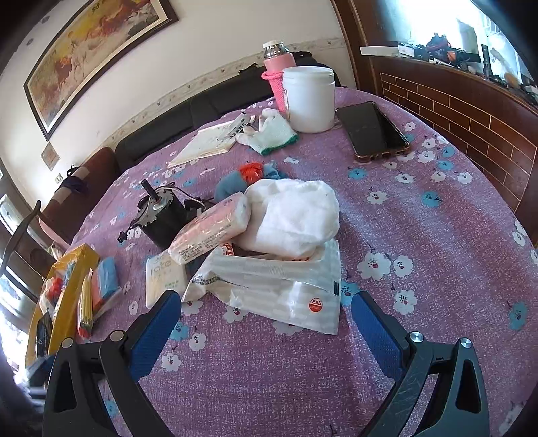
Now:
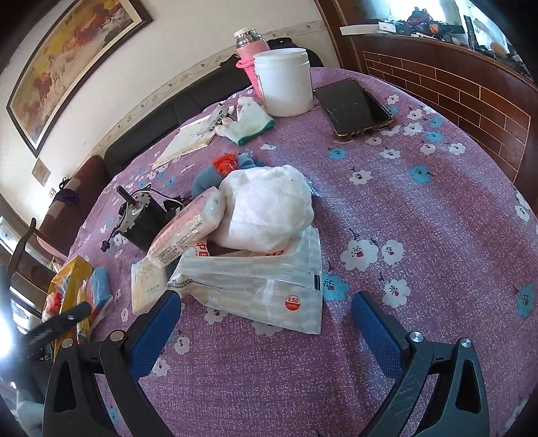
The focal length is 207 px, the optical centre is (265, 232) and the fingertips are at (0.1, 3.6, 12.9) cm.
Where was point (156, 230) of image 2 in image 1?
[177, 227]
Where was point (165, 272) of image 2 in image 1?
[184, 269]
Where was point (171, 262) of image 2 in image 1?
[192, 259]
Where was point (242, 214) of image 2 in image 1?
[274, 221]
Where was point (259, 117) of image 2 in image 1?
[284, 130]
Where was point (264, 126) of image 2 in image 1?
[288, 139]
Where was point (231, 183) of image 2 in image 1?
[260, 191]
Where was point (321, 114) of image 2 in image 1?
[342, 133]
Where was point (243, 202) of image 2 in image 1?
[276, 210]
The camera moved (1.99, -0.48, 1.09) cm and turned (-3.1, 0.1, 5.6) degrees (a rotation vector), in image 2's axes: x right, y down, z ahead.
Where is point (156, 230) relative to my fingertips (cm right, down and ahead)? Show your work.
In image 1: (177, 227)
Lens distortion: too large to triangulate
Depth ≈ 20.7 cm
Right of the camera ≈ -12.2 cm
Down from the camera ≈ -0.1 cm
From the fingertips = (right, down, depth) − fingertips = (-12.2, -0.1, 20.7) − (0.1, 3.6, 12.9) = (-12.3, -3.7, 7.8) cm
Between the fingers? no
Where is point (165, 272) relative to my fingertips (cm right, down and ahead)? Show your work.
In image 1: (184, 269)
Lens distortion: too large to triangulate
Depth ≈ 17.0 cm
Right of the camera ≈ -9.1 cm
Down from the camera ≈ 3.7 cm
From the fingertips = (right, down, depth) − fingertips = (-9.1, 3.7, 17.0) − (0.1, 3.6, 12.9) = (-9.2, 0.1, 4.1) cm
Between the fingers? no
